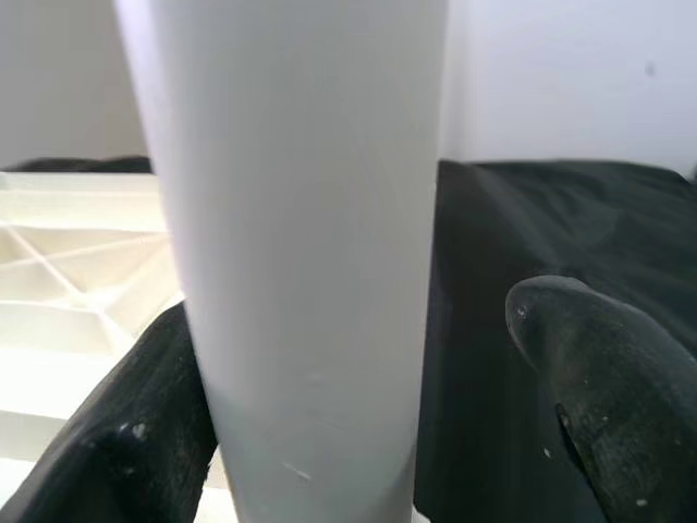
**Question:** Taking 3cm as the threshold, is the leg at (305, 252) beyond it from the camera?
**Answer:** yep

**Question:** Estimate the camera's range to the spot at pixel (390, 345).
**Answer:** 6.1cm

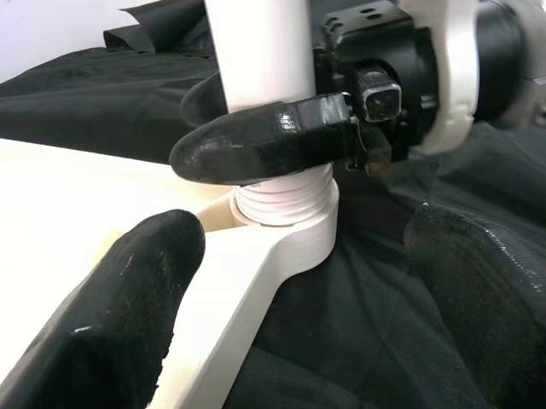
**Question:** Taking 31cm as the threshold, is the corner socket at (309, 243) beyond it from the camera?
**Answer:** nope

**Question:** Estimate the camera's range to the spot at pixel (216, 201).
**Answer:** 19.0cm

